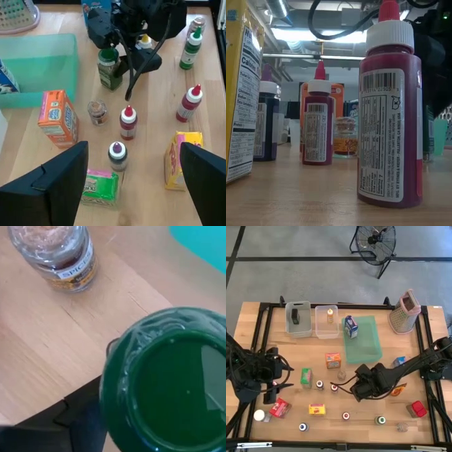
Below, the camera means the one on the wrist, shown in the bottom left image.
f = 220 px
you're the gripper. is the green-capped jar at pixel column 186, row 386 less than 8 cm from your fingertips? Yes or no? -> Yes
